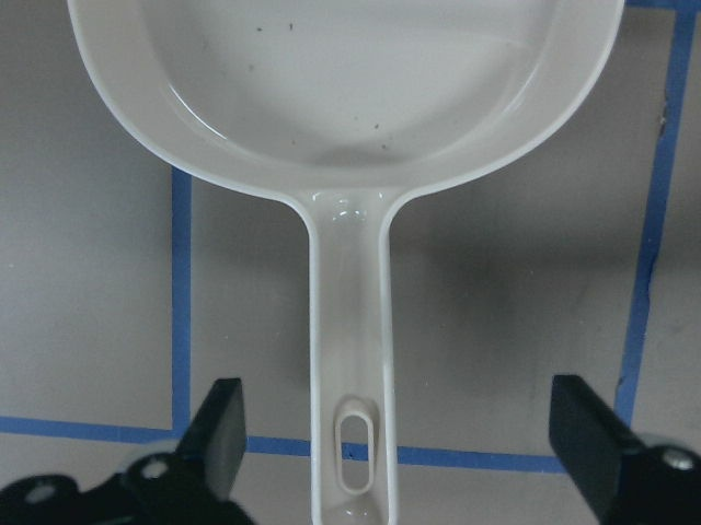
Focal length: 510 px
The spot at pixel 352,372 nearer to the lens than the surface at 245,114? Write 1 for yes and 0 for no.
1
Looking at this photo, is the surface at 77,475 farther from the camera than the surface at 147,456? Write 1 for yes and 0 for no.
1
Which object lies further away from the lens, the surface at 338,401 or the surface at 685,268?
the surface at 685,268
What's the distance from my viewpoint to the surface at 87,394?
28.0 cm
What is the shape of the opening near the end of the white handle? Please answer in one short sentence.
The opening is an elongated slot with rounded ends.
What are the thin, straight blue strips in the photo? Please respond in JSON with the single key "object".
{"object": "tape"}
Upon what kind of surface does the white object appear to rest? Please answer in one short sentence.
It appears to rest on a flat, grey surface.
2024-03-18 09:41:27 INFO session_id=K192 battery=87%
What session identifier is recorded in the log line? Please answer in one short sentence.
The recorded session identifier is K192.
